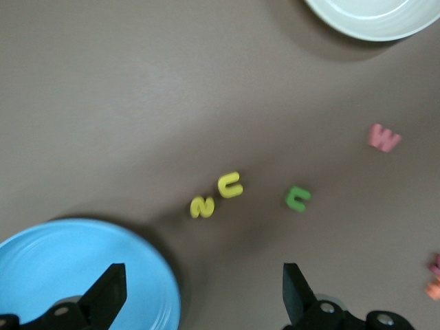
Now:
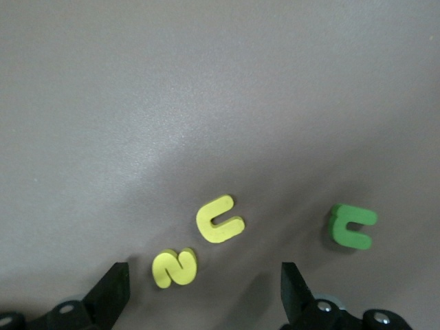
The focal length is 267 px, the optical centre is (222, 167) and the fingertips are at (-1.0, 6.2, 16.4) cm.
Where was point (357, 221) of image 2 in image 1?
[300, 196]
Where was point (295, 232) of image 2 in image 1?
[268, 197]
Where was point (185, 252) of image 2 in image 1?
[209, 199]
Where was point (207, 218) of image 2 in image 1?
[224, 184]
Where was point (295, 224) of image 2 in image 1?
[269, 193]
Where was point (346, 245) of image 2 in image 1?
[292, 208]
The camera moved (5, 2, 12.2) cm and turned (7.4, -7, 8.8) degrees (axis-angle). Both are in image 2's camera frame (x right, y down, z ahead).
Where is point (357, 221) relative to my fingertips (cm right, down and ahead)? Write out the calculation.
In image 1: (300, 196)
Lens distortion: small, but the parallax is too slight for a reliable depth
Estimated depth ≈ 15.2 cm
Right of the camera = (x - centre x) * depth / focal length = (357 - 222) * 15.2 / 267 = 7.7 cm
Down from the camera = (y - centre y) * depth / focal length = (221 - 167) * 15.2 / 267 = 3.1 cm
Offset = (right, down, depth) - fingertips = (7.7, 3.1, 15.2) - (-1.0, 6.2, 16.4) = (8.7, -3.1, -1.2) cm
Between the fingers? no
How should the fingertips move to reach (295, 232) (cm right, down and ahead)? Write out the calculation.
In image 1: (268, 197)
Lens distortion: small
With the camera's turn undone = (268, 197) rotated by (-7.4, 7, -8.8) degrees = (311, 224)
Shift in x = 311 - 295 = 16 px
Pixels from centre = 311 - 222 = 89 px
Depth = (focal length * move right - pixels from centre * move ahead) / shift = (267 * 5 - 89 * 12.2) / 16 = (1335 - 1085.8) / 16 = 249.2 / 16 = 15.6 cm
Right of the camera = (x - centre x) * depth / focal length = (295 - 222) * 15.6 / 267 = 4.3 cm
Down from the camera = (y - centre y) * depth / focal length = (232 - 167) * 15.6 / 267 = 3.8 cm
Offset = (right, down, depth) - fingertips = (4.3, 3.8, 15.6) - (-1.0, 6.2, 16.4) = (5.3, -2.4, -0.8) cm
Between the fingers? no
